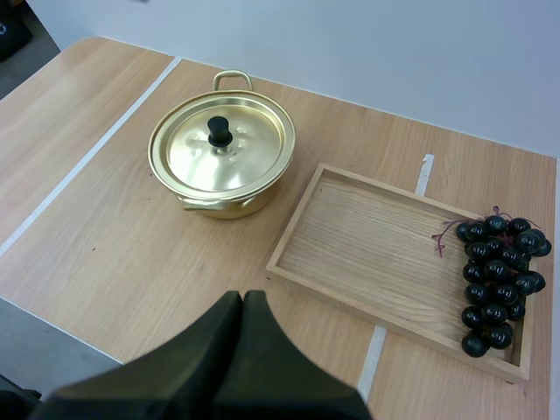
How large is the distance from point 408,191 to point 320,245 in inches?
5.58

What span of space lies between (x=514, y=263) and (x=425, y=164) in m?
0.179

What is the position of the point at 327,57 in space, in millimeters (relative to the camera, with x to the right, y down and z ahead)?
(62, -222, 479)

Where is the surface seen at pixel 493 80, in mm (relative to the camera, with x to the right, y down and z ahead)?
(255, -163, 408)

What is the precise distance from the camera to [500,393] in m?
0.315

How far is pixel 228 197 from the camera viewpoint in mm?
347

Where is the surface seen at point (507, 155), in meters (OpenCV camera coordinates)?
(0.308, -0.080, 0.461)

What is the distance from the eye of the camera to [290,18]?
45.4 centimetres

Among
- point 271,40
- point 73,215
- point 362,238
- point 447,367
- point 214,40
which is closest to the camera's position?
point 447,367

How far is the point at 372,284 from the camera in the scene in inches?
14.38

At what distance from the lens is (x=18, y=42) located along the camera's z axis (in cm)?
193.6

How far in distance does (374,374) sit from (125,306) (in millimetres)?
271

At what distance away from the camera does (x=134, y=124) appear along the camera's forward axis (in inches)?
20.39

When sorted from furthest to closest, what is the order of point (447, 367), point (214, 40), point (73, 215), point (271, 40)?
point (214, 40) > point (271, 40) > point (73, 215) > point (447, 367)

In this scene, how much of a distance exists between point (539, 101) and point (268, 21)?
36.3cm

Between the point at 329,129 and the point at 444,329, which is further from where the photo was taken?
the point at 329,129

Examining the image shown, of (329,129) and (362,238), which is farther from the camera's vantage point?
(329,129)

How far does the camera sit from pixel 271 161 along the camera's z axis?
379 mm

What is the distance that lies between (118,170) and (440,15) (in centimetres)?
44.8

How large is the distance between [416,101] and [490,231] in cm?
21.7

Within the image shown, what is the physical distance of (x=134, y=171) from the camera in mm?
469

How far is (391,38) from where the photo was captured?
16.51 inches

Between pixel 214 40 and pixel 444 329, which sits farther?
pixel 214 40
